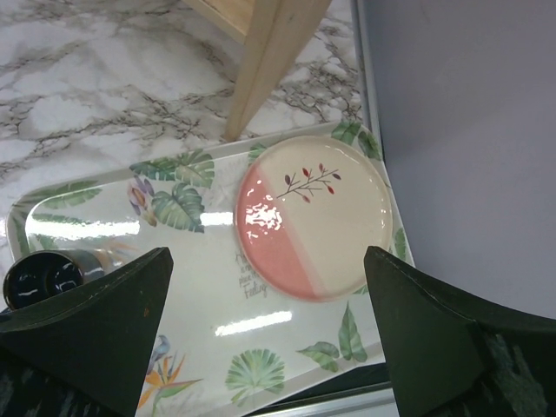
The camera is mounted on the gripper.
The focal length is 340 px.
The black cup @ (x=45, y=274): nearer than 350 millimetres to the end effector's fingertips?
yep
